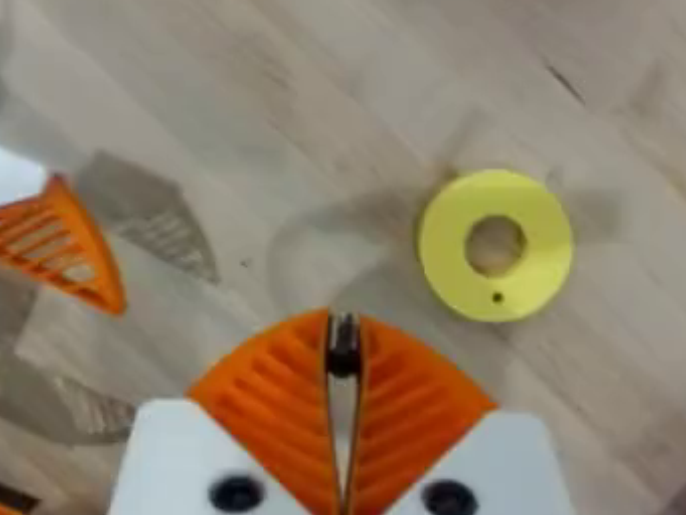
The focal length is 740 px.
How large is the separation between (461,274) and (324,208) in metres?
0.091

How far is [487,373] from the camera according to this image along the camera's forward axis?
457 mm

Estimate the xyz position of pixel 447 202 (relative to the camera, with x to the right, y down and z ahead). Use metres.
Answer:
(0.060, -0.032, 0.431)

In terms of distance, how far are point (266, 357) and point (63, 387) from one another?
32.8 cm

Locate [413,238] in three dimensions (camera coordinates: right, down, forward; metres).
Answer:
(0.043, -0.011, 0.449)

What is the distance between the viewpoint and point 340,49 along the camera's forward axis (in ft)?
1.438

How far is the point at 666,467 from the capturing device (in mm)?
463

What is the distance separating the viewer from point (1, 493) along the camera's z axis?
0.292 meters

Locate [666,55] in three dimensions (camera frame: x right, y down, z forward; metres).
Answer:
(0.189, -0.118, 0.440)

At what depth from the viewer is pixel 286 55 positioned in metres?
0.438

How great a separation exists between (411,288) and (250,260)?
100 mm

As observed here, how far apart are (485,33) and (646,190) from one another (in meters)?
0.134

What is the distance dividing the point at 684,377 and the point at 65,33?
429 mm

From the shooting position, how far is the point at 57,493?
1.518 ft

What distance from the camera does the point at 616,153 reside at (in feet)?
1.459

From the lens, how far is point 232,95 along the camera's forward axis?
440 mm

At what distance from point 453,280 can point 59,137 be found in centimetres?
25.2

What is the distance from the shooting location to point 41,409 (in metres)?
0.458
